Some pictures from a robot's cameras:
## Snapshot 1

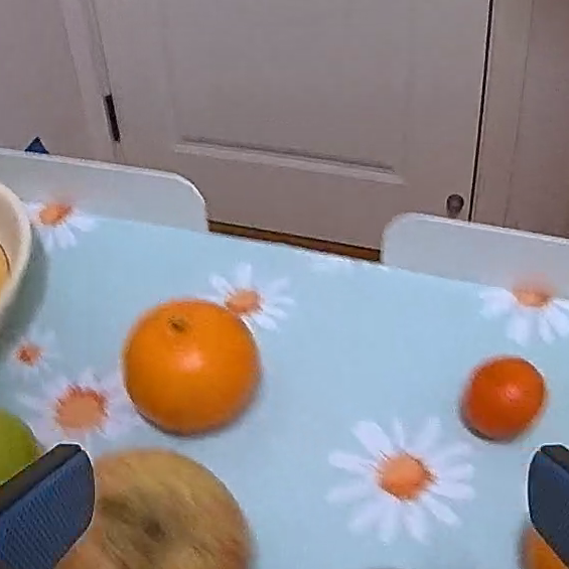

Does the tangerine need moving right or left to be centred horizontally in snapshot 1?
right
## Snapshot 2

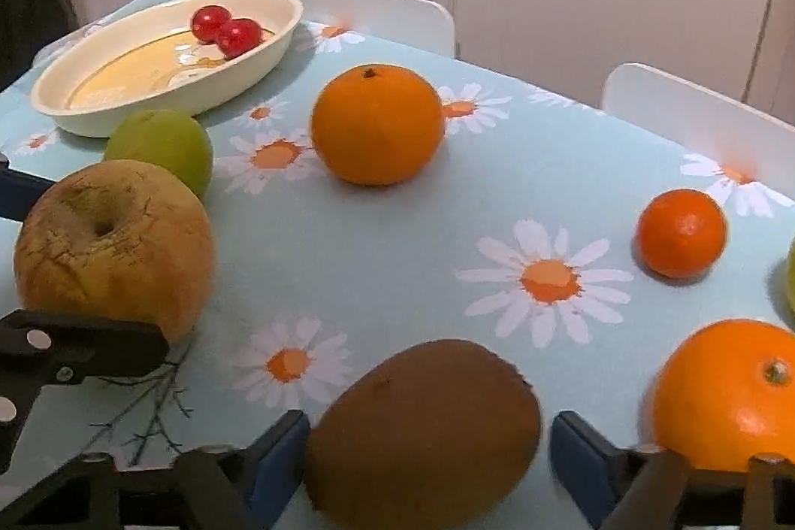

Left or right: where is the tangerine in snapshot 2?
right
